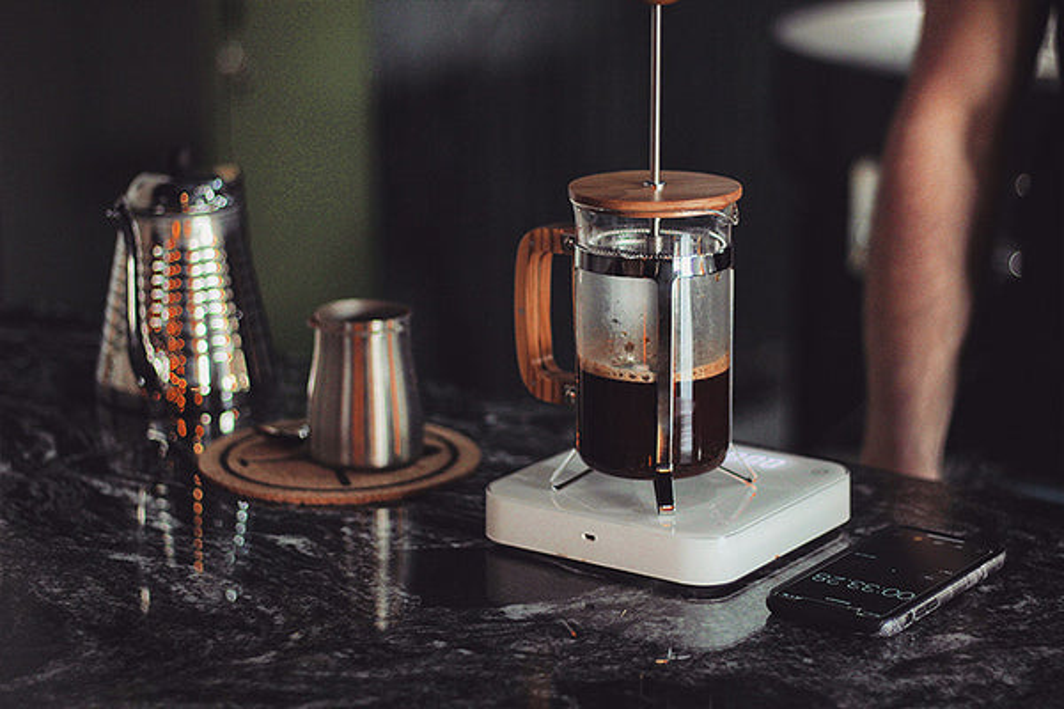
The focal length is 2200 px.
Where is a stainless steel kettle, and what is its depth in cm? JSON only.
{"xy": [183, 296], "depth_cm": 156.2}
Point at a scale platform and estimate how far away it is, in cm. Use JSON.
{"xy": [685, 537], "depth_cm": 121.7}
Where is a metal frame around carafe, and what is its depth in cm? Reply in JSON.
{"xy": [667, 302], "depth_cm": 123.2}
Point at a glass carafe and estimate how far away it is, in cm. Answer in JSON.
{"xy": [637, 321], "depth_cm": 124.9}
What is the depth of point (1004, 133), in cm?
166.7
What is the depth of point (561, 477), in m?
1.317
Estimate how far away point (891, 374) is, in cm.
167.0
